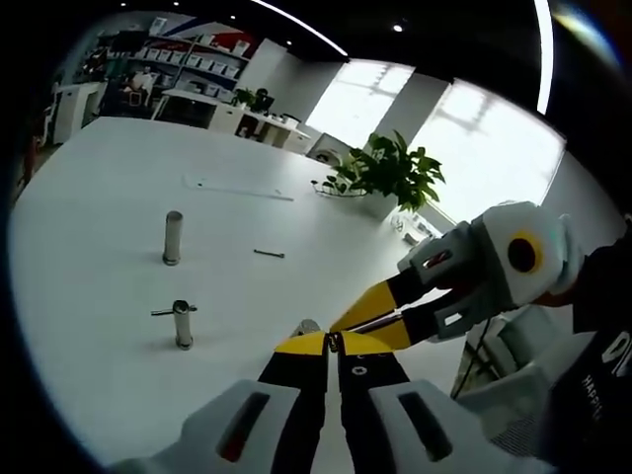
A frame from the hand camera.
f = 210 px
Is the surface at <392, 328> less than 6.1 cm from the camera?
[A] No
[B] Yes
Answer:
[A] No
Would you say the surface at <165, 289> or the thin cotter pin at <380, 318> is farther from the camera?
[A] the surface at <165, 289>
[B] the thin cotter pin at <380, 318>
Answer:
[A] the surface at <165, 289>
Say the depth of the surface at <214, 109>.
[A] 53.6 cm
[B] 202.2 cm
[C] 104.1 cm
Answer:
[B] 202.2 cm
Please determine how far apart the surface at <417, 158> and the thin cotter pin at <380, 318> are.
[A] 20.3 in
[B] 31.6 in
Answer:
[B] 31.6 in
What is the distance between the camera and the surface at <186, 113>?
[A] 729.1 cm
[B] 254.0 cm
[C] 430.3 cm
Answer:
[B] 254.0 cm
